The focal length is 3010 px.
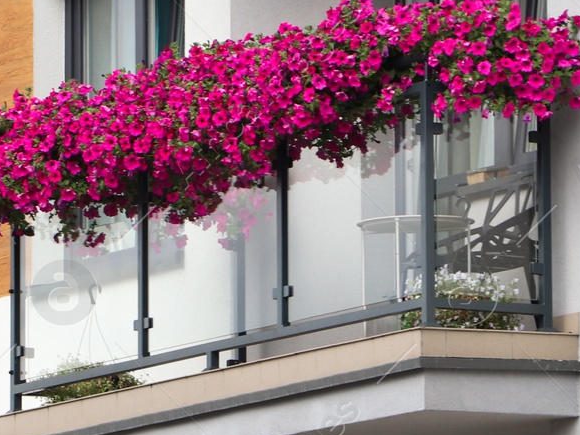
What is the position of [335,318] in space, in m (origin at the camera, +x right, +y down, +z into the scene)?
(0.20, 0.45, 13.49)

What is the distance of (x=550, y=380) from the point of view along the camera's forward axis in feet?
42.7

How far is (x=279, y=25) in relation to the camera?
1470 cm

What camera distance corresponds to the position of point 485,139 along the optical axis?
1354 centimetres

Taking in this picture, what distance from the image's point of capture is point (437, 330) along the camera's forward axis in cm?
1279

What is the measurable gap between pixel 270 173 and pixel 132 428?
143 cm

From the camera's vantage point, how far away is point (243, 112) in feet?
44.2

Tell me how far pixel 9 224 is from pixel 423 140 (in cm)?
279

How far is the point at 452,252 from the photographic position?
1327 cm

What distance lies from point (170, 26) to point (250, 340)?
3036 mm

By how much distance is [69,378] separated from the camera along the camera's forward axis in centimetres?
1493

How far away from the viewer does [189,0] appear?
16024 millimetres

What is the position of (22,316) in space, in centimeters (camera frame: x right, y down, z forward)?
(-136, 50, 1534)

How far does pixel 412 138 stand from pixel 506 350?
3.46 ft

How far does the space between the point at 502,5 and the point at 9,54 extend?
15.2 feet

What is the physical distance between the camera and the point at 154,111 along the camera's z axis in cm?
1388

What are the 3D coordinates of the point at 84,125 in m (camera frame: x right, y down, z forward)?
(-0.97, -0.44, 14.25)
